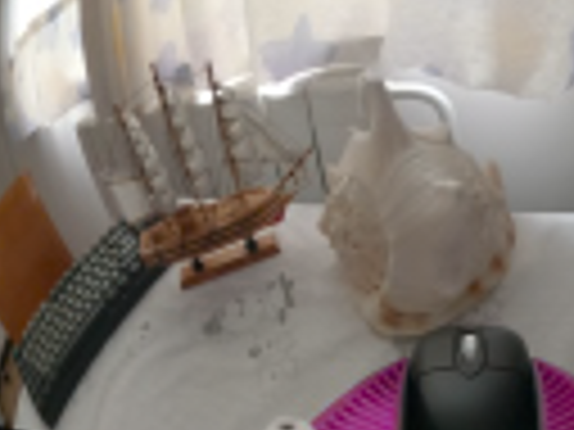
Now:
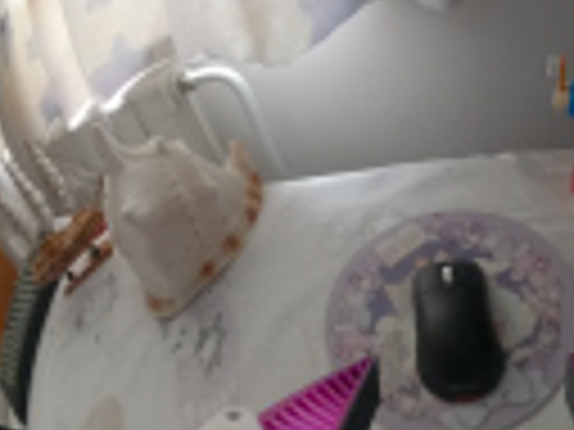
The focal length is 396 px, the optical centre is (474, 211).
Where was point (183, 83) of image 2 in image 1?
[383, 91]
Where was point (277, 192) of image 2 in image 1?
[529, 221]
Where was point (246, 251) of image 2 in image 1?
[510, 274]
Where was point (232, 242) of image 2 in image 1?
[497, 262]
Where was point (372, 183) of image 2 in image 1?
out of view
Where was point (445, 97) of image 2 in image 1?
out of view
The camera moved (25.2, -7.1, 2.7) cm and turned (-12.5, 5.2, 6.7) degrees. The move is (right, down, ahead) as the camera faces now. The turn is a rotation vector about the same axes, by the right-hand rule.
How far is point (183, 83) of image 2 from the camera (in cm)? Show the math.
In image 1: (383, 91)
Lens distortion: too large to triangulate
Depth by eye: about 48.3 cm
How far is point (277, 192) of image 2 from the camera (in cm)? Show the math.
In image 1: (529, 221)
Lens distortion: too large to triangulate
Depth by eye: about 43.0 cm
